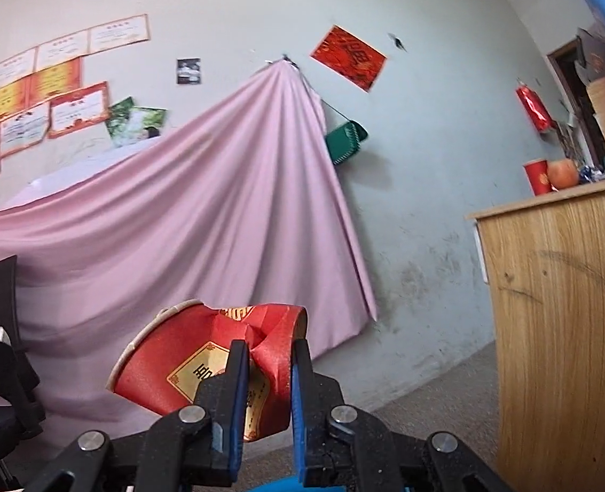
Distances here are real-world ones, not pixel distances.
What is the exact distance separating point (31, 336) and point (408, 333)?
4.905 ft

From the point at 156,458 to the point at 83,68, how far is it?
1582 mm

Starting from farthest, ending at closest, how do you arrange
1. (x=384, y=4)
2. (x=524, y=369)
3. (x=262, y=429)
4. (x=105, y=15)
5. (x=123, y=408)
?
(x=384, y=4), (x=105, y=15), (x=123, y=408), (x=524, y=369), (x=262, y=429)

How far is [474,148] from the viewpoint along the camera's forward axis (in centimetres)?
164.6

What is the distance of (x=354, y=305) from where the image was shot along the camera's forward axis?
1.188 meters

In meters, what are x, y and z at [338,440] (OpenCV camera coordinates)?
(0.010, 0.048, 0.071)

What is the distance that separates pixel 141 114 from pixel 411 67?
1.427 meters

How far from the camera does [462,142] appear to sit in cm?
161.7

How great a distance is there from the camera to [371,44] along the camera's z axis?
1.525 m

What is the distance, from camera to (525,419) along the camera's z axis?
52.0 centimetres

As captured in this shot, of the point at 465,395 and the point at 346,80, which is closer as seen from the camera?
the point at 465,395

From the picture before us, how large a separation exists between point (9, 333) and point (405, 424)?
141.1 centimetres

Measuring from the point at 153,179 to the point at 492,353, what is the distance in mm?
1705

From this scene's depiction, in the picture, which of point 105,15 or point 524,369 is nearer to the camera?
point 524,369

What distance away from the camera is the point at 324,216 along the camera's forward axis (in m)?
1.201

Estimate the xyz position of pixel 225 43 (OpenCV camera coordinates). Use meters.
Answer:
(-0.320, -0.930, 1.261)

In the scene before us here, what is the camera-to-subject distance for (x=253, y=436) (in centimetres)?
10.4

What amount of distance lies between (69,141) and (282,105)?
2.859ft

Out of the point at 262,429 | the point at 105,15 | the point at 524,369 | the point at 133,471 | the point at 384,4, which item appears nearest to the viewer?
the point at 133,471

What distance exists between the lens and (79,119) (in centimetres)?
102.3

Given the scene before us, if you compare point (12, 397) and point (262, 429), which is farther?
point (12, 397)

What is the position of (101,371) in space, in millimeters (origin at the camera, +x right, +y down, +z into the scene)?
(-676, 419, 899)

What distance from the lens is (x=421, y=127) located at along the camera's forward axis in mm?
1525
